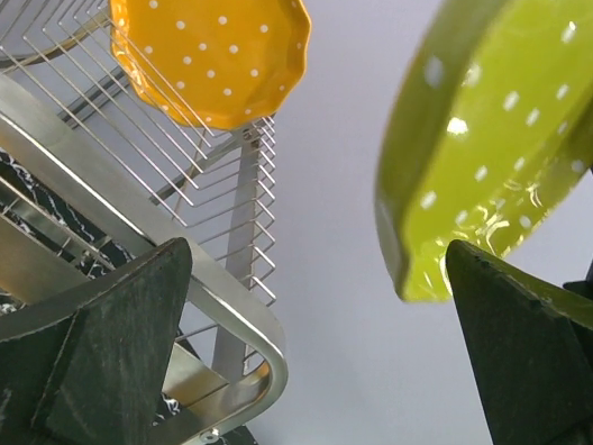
Operator: Which of the two, the dish rack near (x=109, y=185) or the orange dotted plate near (x=211, y=24), is closer to the gripper's fingertips right now?
Robot: The dish rack.
Operator: Which horizontal direction in the frame leads the green dotted plate near (x=501, y=118) to the dish rack near (x=109, y=185)?
Robot: Left.
Operator: Seen from the camera, does the green dotted plate near (x=501, y=118) have to move closer or farther to get over to the orange dotted plate near (x=211, y=24)?
Robot: Farther.
Operator: For reaching the orange dotted plate near (x=211, y=24), does the green dotted plate near (x=501, y=118) go up or down in the picture?
Robot: Up.
